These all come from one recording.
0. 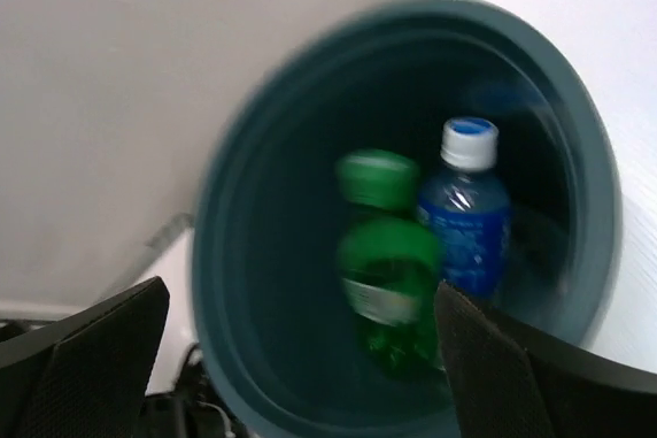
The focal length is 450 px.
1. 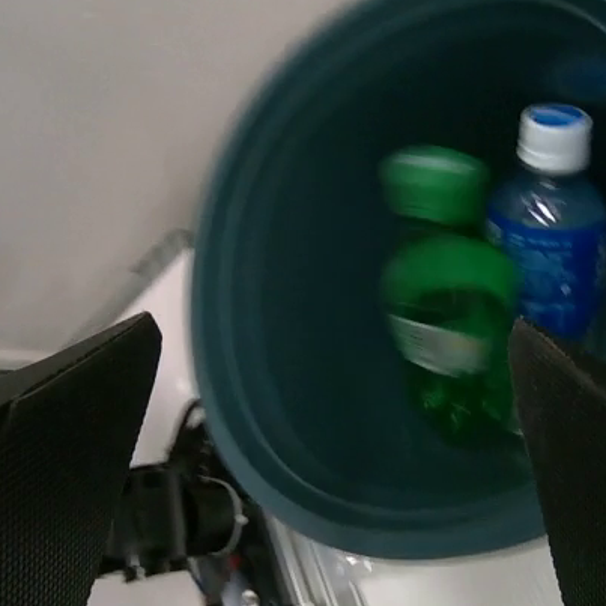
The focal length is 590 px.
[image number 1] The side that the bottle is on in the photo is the right.
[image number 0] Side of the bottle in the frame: right.
